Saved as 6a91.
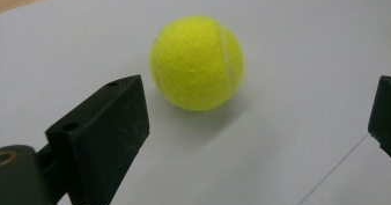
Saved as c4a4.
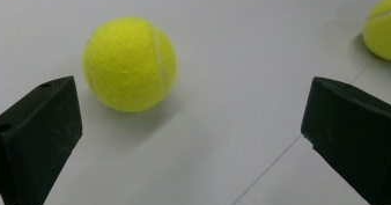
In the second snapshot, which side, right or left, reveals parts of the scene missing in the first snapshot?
right
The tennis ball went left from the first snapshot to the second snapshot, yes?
yes
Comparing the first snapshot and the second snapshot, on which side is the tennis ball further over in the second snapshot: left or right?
left
